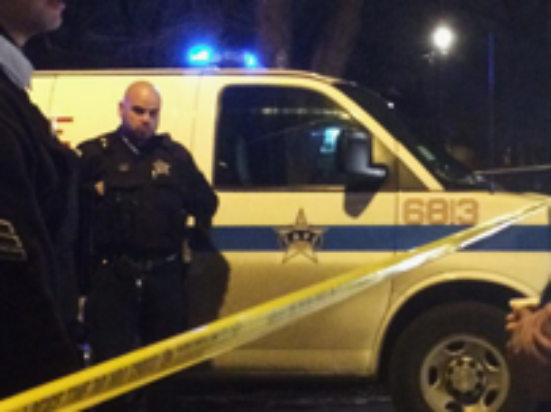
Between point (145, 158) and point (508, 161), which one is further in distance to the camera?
point (508, 161)

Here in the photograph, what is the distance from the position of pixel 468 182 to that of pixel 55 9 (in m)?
4.72

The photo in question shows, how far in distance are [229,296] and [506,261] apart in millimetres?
1506

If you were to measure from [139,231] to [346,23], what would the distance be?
6306mm

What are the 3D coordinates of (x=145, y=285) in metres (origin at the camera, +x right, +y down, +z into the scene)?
(-0.65, 0.40, 6.49)

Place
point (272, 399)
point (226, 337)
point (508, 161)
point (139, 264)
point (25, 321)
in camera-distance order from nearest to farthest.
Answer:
point (25, 321)
point (226, 337)
point (139, 264)
point (272, 399)
point (508, 161)

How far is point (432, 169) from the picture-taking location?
6864 mm

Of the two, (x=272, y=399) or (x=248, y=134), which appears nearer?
(x=248, y=134)

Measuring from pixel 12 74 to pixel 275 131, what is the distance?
4832 mm

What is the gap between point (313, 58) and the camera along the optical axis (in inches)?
483

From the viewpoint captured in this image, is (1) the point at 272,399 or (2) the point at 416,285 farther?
(1) the point at 272,399

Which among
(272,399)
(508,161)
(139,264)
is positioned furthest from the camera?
(508,161)

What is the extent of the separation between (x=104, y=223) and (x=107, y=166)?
0.92 feet

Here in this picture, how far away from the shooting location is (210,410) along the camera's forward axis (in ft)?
27.6

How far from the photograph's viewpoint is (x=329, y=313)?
22.8 ft

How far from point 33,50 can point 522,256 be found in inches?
539

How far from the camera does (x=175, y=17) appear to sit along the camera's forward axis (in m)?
20.6

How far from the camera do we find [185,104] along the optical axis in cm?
720

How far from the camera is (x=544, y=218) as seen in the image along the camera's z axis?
672 centimetres

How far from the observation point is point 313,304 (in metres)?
3.44

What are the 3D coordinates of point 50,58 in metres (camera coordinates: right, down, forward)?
(-3.67, -2.41, 21.56)

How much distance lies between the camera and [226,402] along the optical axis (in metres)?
8.65

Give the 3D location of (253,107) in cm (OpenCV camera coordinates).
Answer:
(-12, -54, 714)
